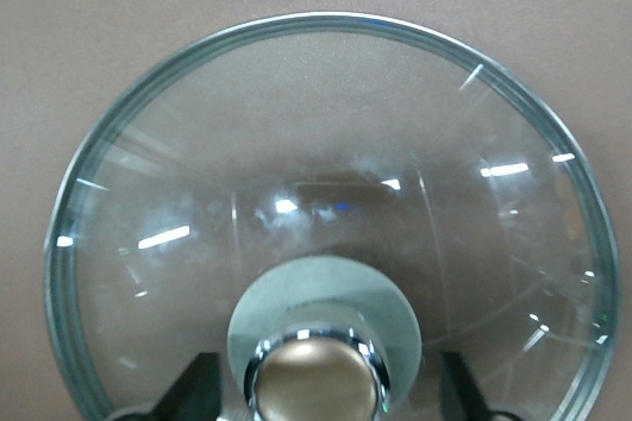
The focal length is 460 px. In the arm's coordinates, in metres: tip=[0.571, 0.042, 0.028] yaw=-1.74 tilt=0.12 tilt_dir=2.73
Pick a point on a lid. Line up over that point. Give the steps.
Lid: at (332, 142)
Spot straight below the gripper: (330, 369)
Gap right in the picture ≈ 0.000 m
Gap up in the picture ≈ 0.077 m
Picture right, in the arm's axes = (cos(yaw), sin(yaw)) = (cos(-1.74), sin(-1.74)) = (-0.168, -0.986)
Picture up, in the arm's axes = (-sin(yaw), cos(yaw)) = (0.986, -0.168)
Move = gap right × picture right + gap up × picture up = 0.000 × (-0.168, -0.986) + 0.077 × (0.986, -0.168) = (0.076, -0.013) m
New position = tip + move = (0.571, 0.042) + (0.076, -0.013) = (0.647, 0.029) m
Distance to move = √(0.076² + (-0.013)²) = 0.077 m
Lined up already (within 0.02 m)? 0.077 ≥ 0.02, so no
